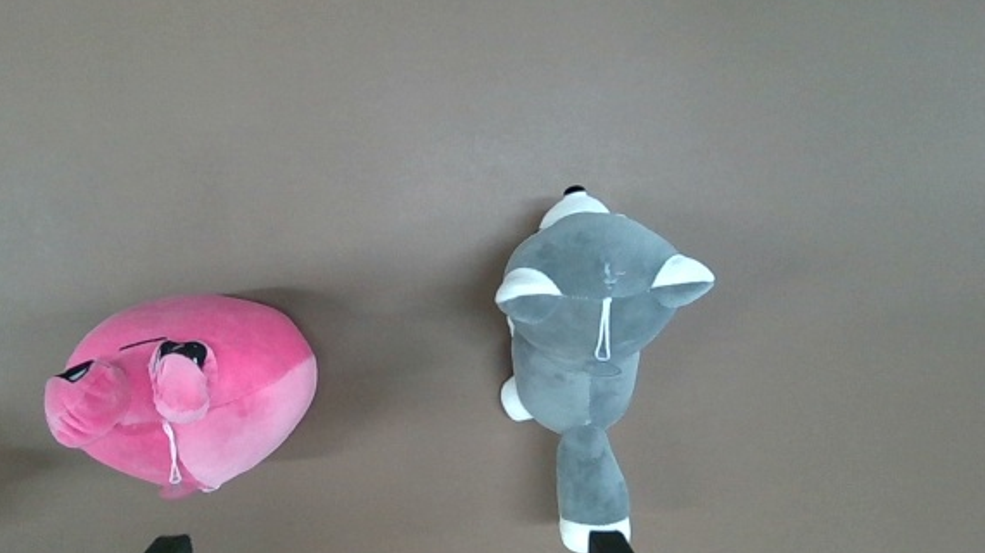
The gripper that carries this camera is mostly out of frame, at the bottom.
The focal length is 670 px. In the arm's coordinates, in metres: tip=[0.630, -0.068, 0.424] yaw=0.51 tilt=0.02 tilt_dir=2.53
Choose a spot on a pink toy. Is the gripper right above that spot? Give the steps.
Pink toy: at (184, 389)
Going straight down, the gripper lands at: (424, 323)
Gap right in the image ≈ -0.140 m
Gap up in the image ≈ -0.013 m
Image right, in the arm's axes = (cos(yaw), sin(yaw)) = (cos(0.51), sin(0.51)) = (0.873, 0.488)
Image up, in the arm's axes = (-sin(yaw), cos(yaw)) = (-0.488, 0.873)
Move = gap right * image right + gap up * image up = -0.140 * (0.873, 0.488) + (-0.013) * (-0.488, 0.873) = (-0.116, -0.080) m
Target = tip + move = (0.630, -0.068) + (-0.116, -0.080) = (0.514, -0.148) m
Length of the move = sqrt((-0.116)^2 + (-0.080)^2) = 0.141 m
Lined up (within 0.02 m)? 0.141 >= 0.02, so no
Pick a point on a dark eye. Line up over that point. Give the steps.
Dark eye: at (76, 372)
Going straight down, the gripper lands at: (424, 323)
Gap right in the image ≈ -0.210 m
Gap up in the image ≈ -0.004 m
Image right, in the arm's axes = (cos(yaw), sin(yaw)) = (cos(0.51), sin(0.51)) = (0.873, 0.488)
Image up, in the arm's axes = (-sin(yaw), cos(yaw)) = (-0.488, 0.873)
Move = gap right * image right + gap up * image up = -0.210 * (0.873, 0.488) + (-0.004) * (-0.488, 0.873) = (-0.181, -0.106) m
Target = tip + move = (0.630, -0.068) + (-0.181, -0.106) = (0.449, -0.174) m
Length of the move = sqrt((-0.181)^2 + (-0.106)^2) = 0.210 m
Lined up to begin with (within 0.02 m)? 0.210 >= 0.02, so no
